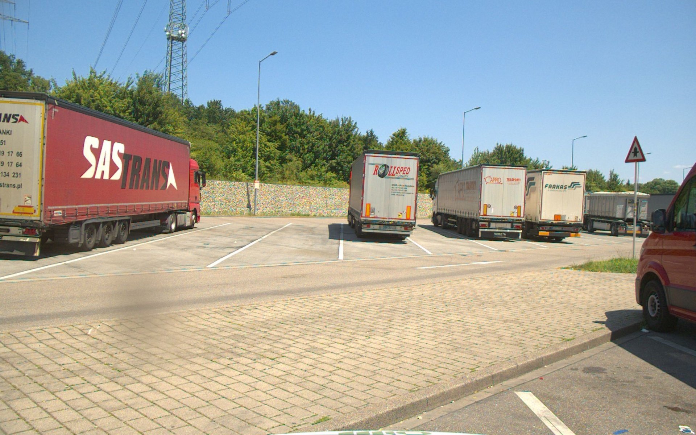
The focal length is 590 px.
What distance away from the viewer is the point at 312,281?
40.9ft

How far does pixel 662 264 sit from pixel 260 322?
17.9ft

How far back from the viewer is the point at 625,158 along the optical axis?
17.2 meters

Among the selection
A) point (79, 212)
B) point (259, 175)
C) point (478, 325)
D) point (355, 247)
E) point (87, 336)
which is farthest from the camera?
point (259, 175)

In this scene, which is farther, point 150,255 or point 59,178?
point 150,255

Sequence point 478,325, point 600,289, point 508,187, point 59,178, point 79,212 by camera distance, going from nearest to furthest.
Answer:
point 478,325 → point 600,289 → point 59,178 → point 79,212 → point 508,187

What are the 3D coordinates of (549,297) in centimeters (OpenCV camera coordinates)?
(339, 138, 1013)

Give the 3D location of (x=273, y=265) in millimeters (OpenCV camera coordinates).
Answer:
(-2275, 1385, 16636)

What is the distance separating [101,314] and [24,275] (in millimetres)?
6031

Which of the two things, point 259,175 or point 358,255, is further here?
point 259,175

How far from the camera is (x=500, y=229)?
32.3m

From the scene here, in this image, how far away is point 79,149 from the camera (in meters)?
16.4

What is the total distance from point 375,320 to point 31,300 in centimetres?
569

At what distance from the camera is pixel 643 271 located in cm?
862

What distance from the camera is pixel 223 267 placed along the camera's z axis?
15.5m

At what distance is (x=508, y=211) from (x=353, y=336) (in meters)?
26.9

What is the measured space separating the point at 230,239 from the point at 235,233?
352cm

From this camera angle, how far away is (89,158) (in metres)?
17.1

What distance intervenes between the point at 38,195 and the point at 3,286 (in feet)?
12.4

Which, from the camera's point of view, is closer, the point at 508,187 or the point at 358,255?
the point at 358,255

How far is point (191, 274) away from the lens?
13810 millimetres

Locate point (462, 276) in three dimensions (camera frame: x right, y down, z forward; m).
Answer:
(2.54, 1.41, 13.76)

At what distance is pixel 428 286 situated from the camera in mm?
10895
